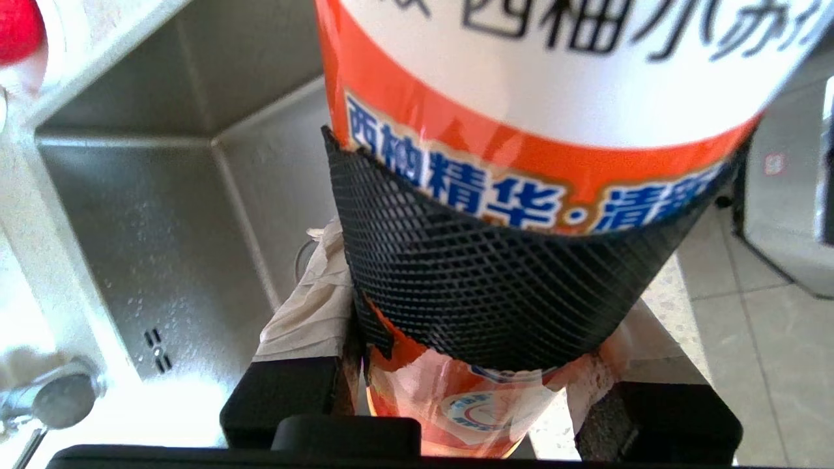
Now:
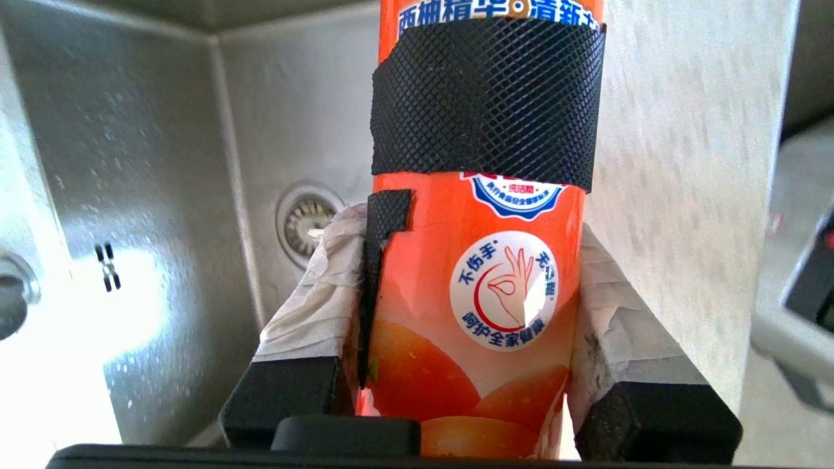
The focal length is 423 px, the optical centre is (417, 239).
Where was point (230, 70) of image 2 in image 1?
[232, 162]
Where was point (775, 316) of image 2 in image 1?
[811, 250]
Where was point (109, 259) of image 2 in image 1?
[158, 343]
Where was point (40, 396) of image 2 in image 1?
out of view
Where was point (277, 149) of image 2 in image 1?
[284, 217]
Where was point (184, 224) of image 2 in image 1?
[218, 302]
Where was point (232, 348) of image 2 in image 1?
hidden
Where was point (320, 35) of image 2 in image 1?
[297, 111]
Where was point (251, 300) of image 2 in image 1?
hidden
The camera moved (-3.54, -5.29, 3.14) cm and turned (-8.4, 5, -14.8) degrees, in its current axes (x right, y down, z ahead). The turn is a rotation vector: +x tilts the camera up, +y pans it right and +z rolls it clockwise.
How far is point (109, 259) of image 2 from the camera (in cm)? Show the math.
Same point in image 1: (158, 343)
Lens distortion: small
With the camera's turn undone = (158, 343) rotated by (8.4, -5, 14.8) degrees = (97, 207)
Disparity in y = 207 − 259 = -52 px
Pixels from centre = 207 − 239 = -32 px
Depth = (focal length × move down − pixels from centre × move ahead) ÷ disparity = (423 × (-5.29) − (-32) × 3.14) ÷ (-52) = (-2237.67 − (-100.48)) ÷ (-52) = -2137.19 ÷ (-52) = 41.1 cm
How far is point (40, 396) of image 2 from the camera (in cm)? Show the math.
Same point in image 1: out of view, so can't triangulate
Depth by eye ≈ 43.0 cm
